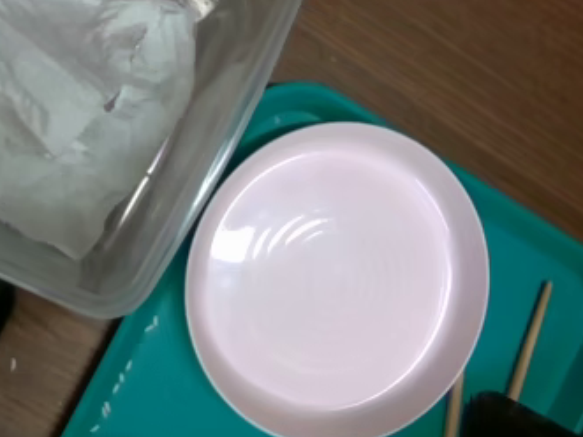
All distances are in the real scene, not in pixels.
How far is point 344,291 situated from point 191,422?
0.394 ft

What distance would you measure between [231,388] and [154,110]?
0.539 ft

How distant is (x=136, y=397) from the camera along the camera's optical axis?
32.0cm

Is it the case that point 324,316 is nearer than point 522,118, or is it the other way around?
point 324,316

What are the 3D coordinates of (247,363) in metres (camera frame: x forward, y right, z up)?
(0.338, -0.027, -0.086)

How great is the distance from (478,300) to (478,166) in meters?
0.086

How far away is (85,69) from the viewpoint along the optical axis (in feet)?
0.817

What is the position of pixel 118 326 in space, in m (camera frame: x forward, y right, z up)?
(0.310, -0.096, -0.061)

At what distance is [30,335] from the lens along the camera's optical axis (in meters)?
0.298

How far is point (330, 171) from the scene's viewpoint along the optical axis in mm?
346

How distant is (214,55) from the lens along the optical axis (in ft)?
1.035

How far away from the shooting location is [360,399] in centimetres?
36.7

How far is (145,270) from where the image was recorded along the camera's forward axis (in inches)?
8.67

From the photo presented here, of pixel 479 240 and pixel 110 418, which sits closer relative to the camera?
pixel 110 418

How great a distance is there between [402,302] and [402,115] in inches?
4.57

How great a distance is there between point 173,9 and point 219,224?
11.8 cm

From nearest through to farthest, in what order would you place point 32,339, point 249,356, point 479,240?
point 32,339, point 249,356, point 479,240

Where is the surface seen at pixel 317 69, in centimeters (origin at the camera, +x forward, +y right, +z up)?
(35.1, 1.5, 8.9)

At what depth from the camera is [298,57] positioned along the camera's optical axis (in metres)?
0.346

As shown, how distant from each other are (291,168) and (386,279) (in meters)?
0.093

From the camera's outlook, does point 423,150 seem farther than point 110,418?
Yes

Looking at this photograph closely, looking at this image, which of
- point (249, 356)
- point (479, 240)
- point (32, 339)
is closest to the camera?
point (32, 339)

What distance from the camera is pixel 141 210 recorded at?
0.303 metres
